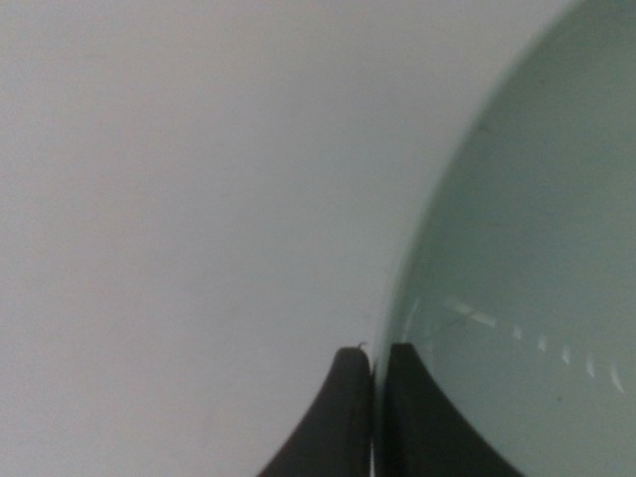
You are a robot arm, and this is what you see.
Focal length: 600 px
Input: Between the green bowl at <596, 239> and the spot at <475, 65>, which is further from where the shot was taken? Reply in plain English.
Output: In this photo, of the spot at <475, 65> and the green bowl at <596, 239>, the more distant one is the spot at <475, 65>.
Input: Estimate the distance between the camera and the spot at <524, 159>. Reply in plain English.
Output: The z-distance from the camera to the spot at <524, 159> is 0.140 m.
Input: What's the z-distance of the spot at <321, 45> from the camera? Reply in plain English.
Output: The distance from the camera to the spot at <321, 45> is 0.236 m.
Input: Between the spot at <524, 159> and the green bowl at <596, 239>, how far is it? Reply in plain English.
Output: The straight-line distance between the green bowl at <596, 239> and the spot at <524, 159> is 0.027 m.
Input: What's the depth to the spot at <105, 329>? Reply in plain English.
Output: Seen from the camera, the spot at <105, 329> lies at a depth of 0.235 m.
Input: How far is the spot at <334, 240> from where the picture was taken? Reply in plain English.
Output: The depth of the spot at <334, 240> is 0.240 m.
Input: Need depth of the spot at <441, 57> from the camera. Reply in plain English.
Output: The camera depth at the spot at <441, 57> is 0.240 m.
